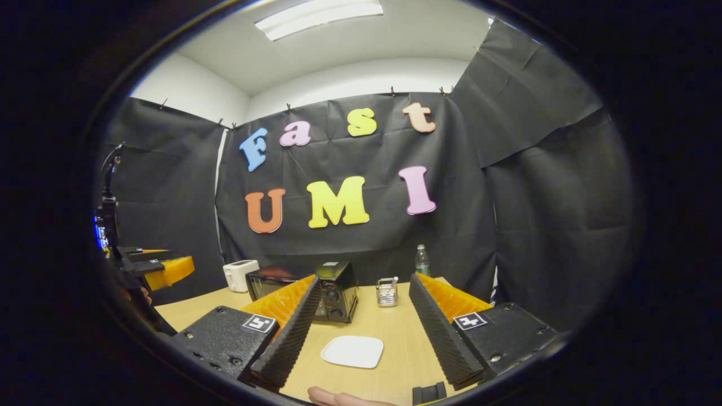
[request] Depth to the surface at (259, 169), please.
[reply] 109.8 centimetres
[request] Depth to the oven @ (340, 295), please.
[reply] 45.3 centimetres
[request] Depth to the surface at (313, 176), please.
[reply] 107.8 centimetres
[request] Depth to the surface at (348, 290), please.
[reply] 54.5 centimetres
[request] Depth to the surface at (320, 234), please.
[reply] 100.6 centimetres
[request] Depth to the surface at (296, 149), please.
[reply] 112.3 centimetres
